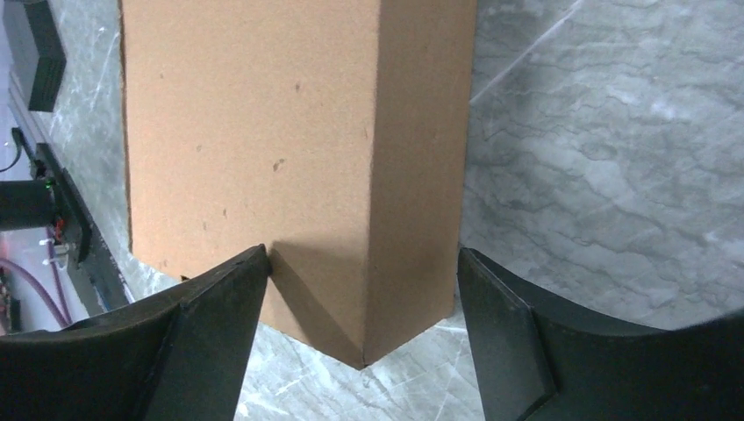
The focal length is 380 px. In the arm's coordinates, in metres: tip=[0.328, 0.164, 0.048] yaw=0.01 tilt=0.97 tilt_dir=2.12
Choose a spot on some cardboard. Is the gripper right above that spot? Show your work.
Cardboard: at (296, 103)
Spot straight below the gripper: (364, 256)
Error right in the image ≈ -0.009 m
Error up in the image ≈ 0.057 m
Image right, in the arm's axes = (cos(yaw), sin(yaw)) = (cos(0.01), sin(0.01)) = (1.000, 0.010)
Image up, in the arm's axes = (-sin(yaw), cos(yaw)) = (-0.010, 1.000)
Move = error right · image right + error up · image up = -0.009 · (1.000, 0.010) + 0.057 · (-0.010, 1.000) = (-0.010, 0.057) m
Goal = tip + move = (0.328, 0.164) + (-0.010, 0.057) = (0.318, 0.221) m
Length of the move = √((-0.010)² + 0.057²) = 0.058 m
Lined up (within 0.02 m)? 0.058 ≥ 0.02, so no
